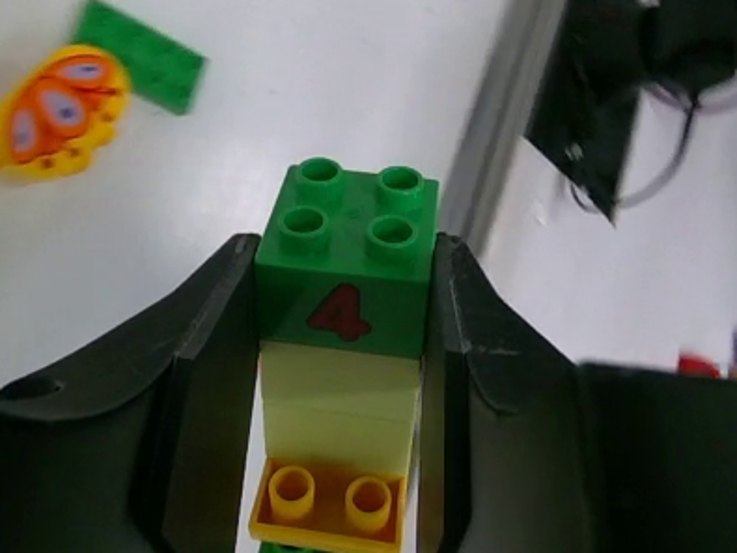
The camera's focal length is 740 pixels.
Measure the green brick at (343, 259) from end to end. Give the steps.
Real size ~ 3.7 cm
Endpoints: (333, 347), (355, 172)
Apparent size = sqrt((355 - 333)**2 + (347 - 172)**2) = 176 px
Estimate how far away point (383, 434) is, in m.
0.150
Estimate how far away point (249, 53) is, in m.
0.394
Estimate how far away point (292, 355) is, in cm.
14.0
